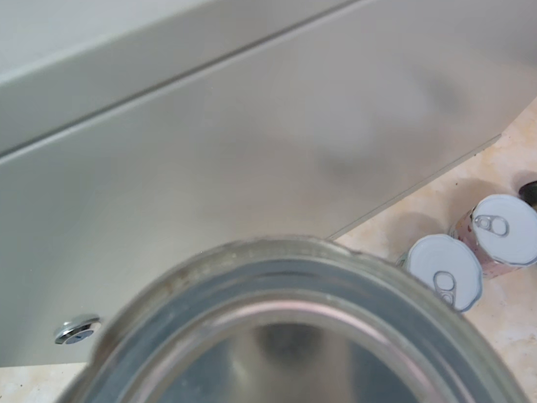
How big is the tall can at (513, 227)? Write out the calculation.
Real size ≈ 8.1 cm
Edges: (477, 257), (534, 210)
Size in pixels = sqrt((534 - 477)^2 + (257 - 210)^2) = 74 px
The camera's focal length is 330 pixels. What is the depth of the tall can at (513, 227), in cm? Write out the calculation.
Distance from the camera = focal length * real size / size in pixels = 330 * 8.1 / 74 = 36.1 cm
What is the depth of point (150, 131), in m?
0.110
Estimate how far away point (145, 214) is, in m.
0.149
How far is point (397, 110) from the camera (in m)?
0.202
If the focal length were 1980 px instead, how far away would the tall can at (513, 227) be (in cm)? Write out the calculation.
Distance from the camera = focal length * real size / size in pixels = 1980 * 8.1 / 74 = 216.7 cm
